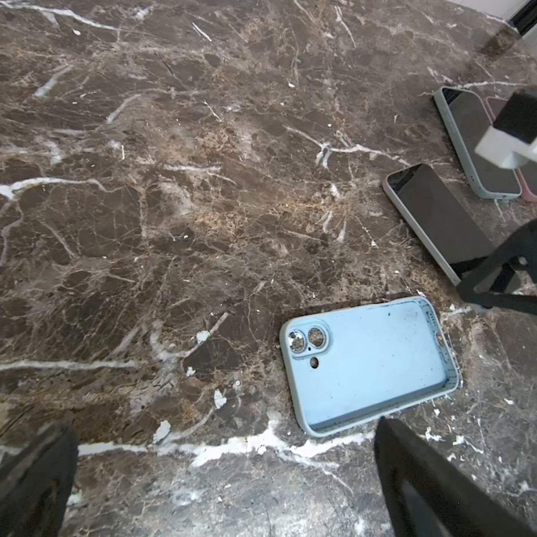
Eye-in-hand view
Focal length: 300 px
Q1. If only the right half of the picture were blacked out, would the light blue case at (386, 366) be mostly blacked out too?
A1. yes

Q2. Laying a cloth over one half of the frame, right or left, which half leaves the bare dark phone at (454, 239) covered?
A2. right

